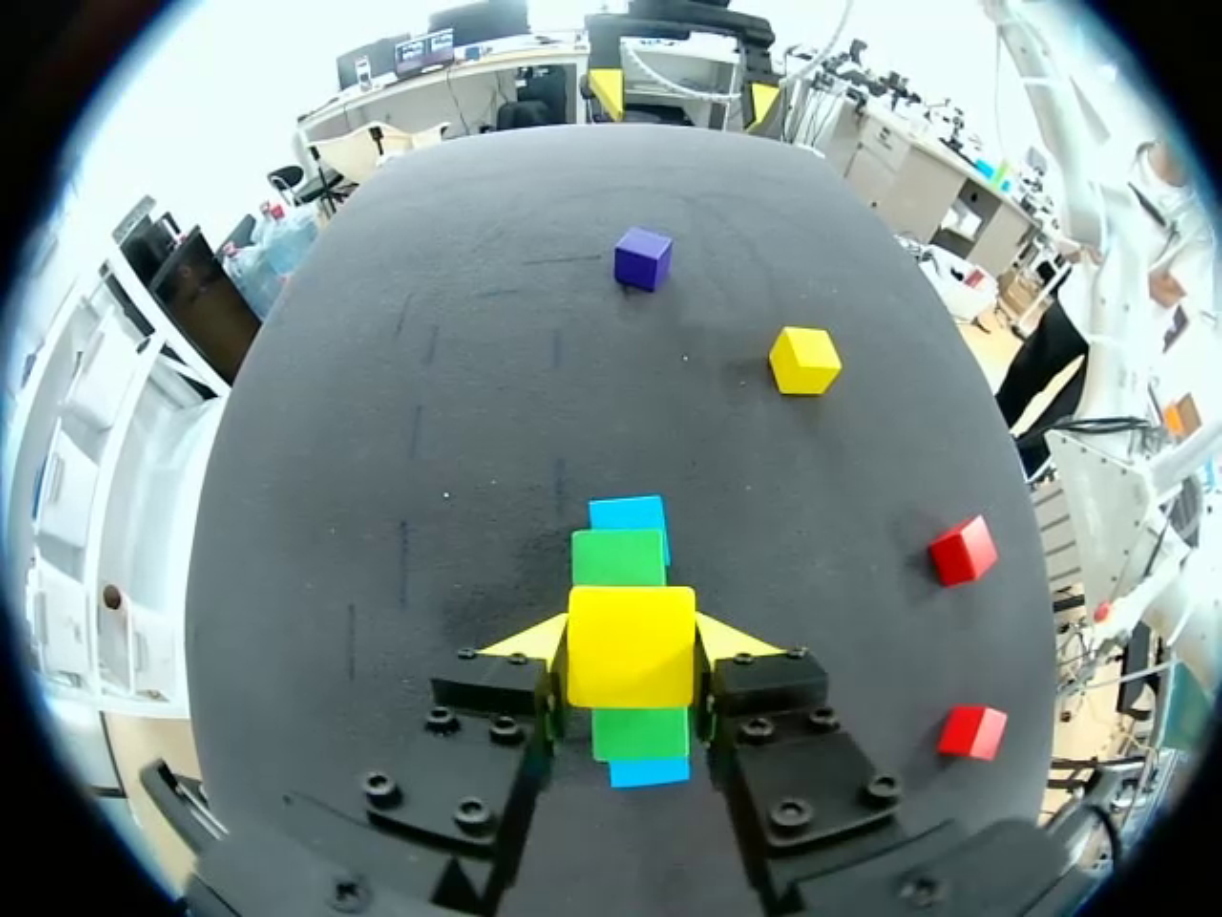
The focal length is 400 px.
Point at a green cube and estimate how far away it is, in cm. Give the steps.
Position in the image: (608, 554)
Edge pixels: (573, 557), (663, 557)
Size in the image = 663 - 573 = 90 px
Physical size ≈ 2.9 cm
Distance = focal length * physical size / size in the image = 400 * 2.9 / 90 = 12.9 cm
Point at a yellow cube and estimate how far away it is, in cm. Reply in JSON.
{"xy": [631, 631], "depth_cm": 8.9}
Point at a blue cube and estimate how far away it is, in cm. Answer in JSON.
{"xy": [625, 511], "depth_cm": 16.5}
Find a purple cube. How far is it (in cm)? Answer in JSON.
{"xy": [642, 253], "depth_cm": 23.6}
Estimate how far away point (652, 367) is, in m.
0.235
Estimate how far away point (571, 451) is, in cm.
20.9
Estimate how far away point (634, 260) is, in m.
0.242
